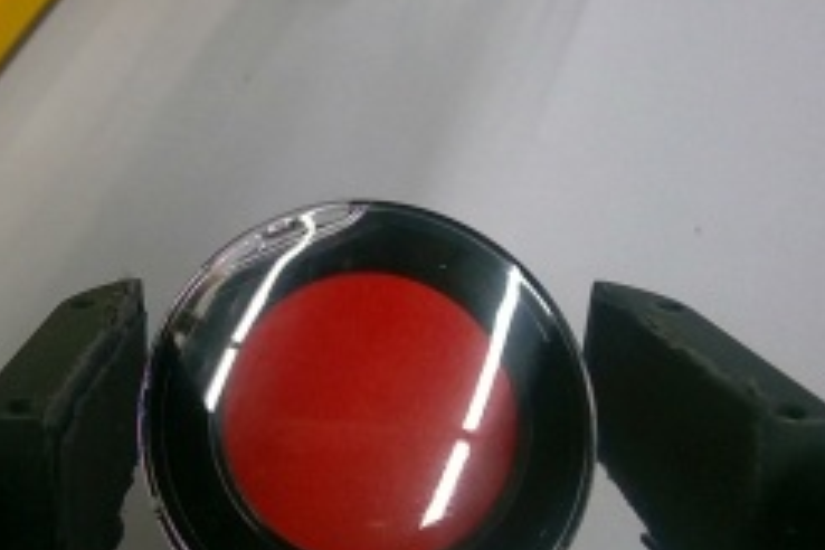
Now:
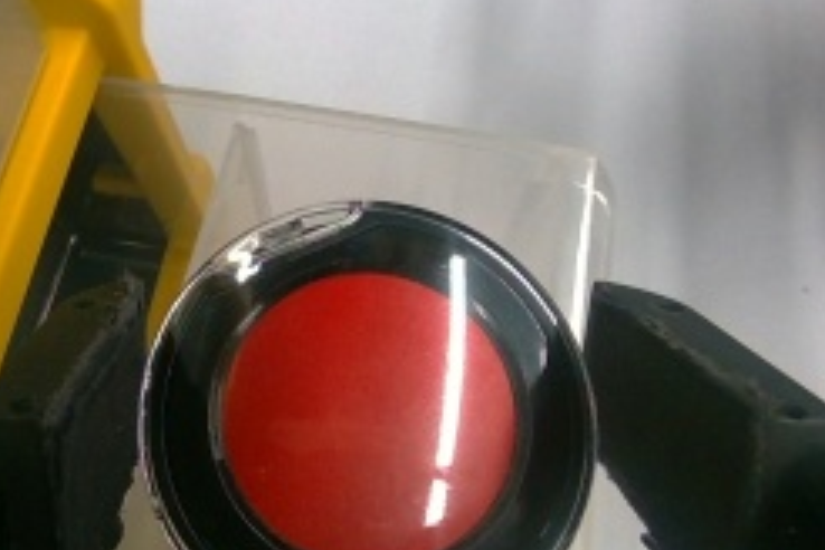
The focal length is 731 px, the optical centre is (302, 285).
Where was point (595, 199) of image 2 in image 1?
out of view
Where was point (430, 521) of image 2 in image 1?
moved
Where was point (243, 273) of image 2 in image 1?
moved
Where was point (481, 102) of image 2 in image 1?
out of view
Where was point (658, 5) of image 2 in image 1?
out of view
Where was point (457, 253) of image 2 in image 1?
moved
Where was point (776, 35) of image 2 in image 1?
out of view
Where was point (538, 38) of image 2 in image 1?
out of view
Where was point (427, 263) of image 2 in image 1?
moved
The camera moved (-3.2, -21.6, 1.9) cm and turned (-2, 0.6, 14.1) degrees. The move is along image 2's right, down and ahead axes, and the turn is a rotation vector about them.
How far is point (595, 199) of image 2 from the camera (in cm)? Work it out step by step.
Same point in image 1: out of view, so can't triangulate
Depth ≈ 14.7 cm
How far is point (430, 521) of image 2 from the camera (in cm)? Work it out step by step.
Same point in image 1: it moved, so can't triangulate
Depth ≈ 8.1 cm
